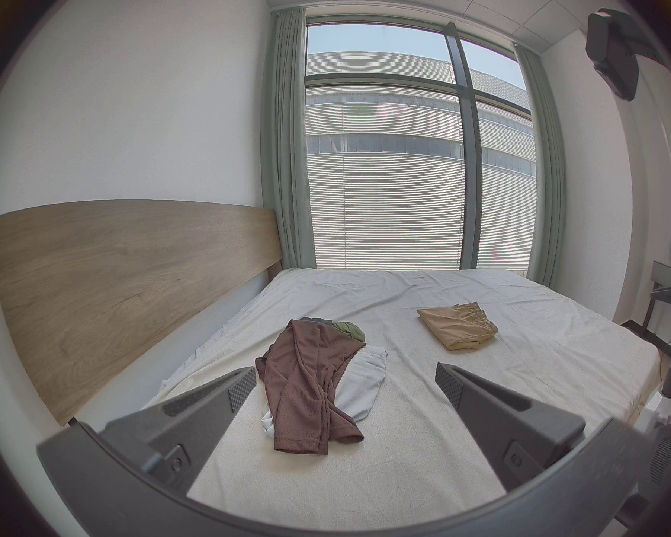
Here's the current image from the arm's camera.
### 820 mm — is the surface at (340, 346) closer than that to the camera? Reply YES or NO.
YES

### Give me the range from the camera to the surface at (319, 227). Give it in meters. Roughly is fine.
1.54 m

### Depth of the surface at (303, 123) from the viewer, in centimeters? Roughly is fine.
122 cm

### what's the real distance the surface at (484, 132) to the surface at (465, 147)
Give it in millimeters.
250 mm

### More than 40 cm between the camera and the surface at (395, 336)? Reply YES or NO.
YES

